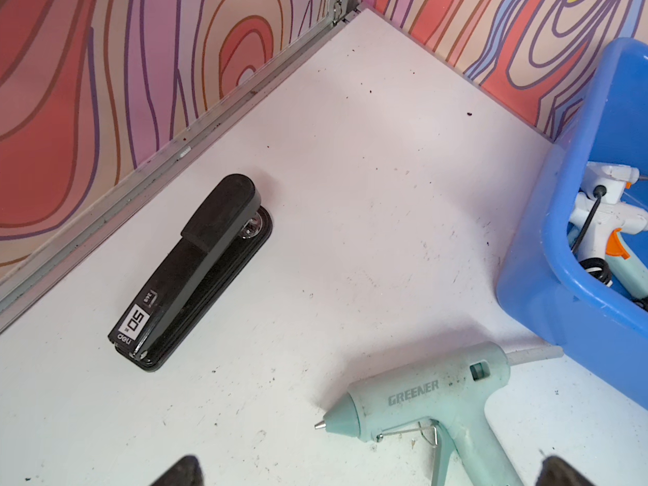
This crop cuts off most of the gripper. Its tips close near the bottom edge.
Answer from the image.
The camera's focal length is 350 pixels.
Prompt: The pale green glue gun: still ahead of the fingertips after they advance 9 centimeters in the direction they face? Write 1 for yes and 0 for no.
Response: 1

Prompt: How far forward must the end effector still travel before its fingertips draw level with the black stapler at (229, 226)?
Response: 18.5 centimeters.

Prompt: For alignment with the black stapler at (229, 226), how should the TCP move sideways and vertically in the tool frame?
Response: Left 10.3 centimeters / up 0.5 centimeters.

